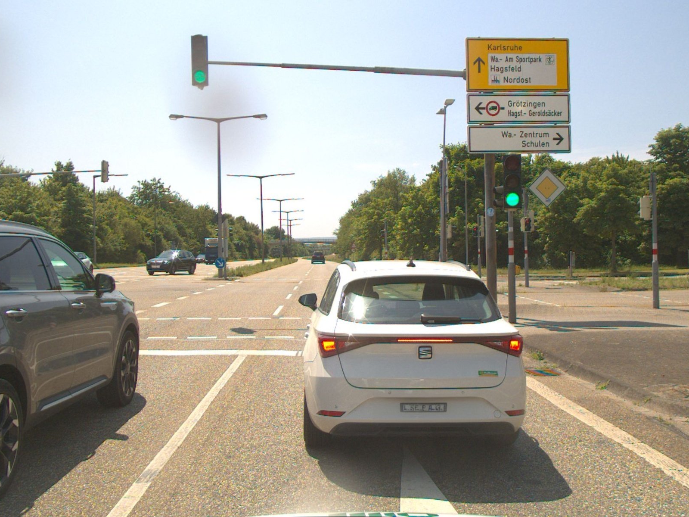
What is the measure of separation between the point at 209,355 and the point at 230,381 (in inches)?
80.5

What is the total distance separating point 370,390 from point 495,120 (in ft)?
44.0

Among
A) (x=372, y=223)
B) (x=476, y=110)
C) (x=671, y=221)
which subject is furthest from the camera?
(x=372, y=223)

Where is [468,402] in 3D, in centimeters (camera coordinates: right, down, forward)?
(84, 93, 472)

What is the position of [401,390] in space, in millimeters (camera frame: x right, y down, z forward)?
(382, 852, 4700)

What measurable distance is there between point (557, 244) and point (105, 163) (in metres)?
37.2

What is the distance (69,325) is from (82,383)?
58cm

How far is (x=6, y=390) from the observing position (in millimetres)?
4354

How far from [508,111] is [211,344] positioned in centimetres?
944

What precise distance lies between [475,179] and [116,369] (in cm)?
5688

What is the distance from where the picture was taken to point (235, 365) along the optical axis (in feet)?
31.0

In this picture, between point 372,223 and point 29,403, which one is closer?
point 29,403

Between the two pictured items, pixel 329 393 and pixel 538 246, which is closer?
pixel 329 393

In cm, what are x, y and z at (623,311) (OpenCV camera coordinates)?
(696, 126, 1734)

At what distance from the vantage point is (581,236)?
5587 centimetres

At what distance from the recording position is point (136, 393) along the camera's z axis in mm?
7243

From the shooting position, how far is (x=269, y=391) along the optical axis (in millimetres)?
7788

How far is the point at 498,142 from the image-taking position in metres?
16.9

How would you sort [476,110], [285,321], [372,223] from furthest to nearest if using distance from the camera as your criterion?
[372,223] → [476,110] → [285,321]

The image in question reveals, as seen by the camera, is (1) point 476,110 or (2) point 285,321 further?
(1) point 476,110

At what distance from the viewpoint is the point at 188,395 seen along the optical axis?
24.5 feet

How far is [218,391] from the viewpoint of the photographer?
7.71m

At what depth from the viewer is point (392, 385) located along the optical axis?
15.5 feet
